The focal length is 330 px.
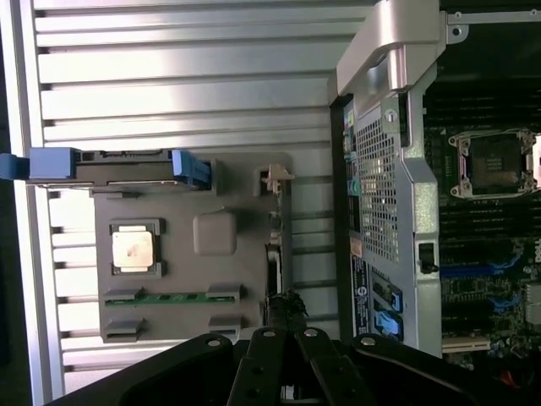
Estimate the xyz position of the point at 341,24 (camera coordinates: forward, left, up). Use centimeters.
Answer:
(37.0, -8.1, 20.4)

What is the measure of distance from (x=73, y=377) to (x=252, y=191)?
0.298m

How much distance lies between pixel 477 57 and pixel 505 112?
0.351ft

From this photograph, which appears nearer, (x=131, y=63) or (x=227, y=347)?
(x=227, y=347)

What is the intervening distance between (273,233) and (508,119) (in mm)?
290

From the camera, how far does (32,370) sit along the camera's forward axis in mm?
379

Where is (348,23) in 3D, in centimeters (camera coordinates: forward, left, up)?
(37.0, -8.8, 20.6)

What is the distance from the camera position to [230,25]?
0.368 m

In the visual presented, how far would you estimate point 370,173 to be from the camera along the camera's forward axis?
28.8cm

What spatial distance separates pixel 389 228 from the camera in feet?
0.830

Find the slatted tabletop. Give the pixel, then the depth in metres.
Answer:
(186, 94), 0.370 metres

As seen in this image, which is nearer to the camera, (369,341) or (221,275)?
(369,341)

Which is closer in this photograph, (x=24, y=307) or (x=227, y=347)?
(x=227, y=347)

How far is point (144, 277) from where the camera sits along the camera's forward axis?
1.166 feet

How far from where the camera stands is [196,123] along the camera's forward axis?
37.2 centimetres

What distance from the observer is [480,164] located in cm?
36.2

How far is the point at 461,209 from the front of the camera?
36.4cm

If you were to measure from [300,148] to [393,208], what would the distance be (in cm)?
15.8
